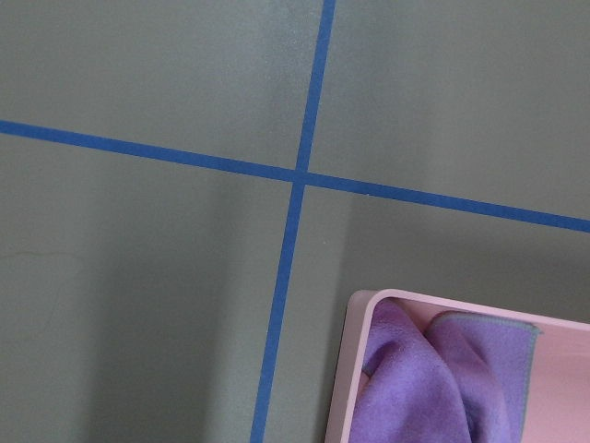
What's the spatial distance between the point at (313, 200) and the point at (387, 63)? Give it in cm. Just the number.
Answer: 13.0
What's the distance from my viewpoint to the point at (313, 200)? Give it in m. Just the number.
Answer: 0.342
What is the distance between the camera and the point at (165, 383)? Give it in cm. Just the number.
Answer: 32.8
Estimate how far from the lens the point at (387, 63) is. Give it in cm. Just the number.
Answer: 35.2
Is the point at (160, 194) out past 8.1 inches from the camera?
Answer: Yep
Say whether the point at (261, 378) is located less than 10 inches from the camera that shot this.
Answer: Nope
